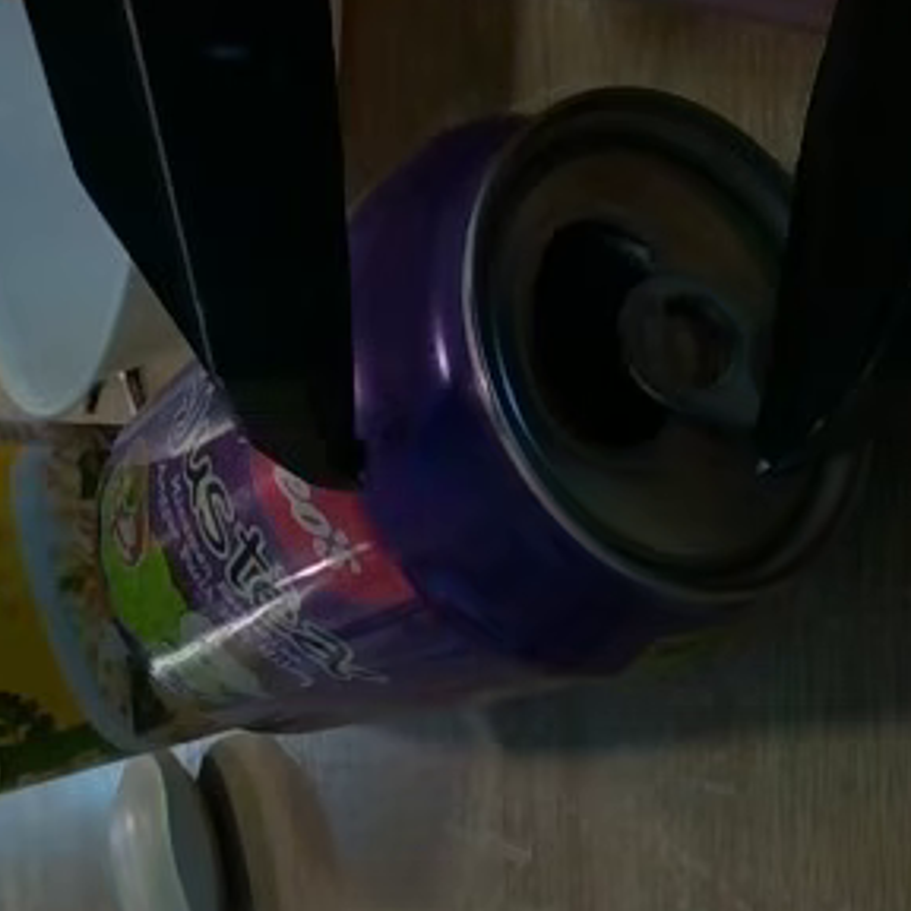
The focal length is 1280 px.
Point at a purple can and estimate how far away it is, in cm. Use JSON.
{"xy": [561, 514], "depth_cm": 11.4}
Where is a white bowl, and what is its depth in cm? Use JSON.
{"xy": [55, 292], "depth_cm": 29.4}
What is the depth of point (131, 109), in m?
0.073
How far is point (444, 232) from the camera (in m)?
0.108
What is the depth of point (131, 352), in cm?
23.4
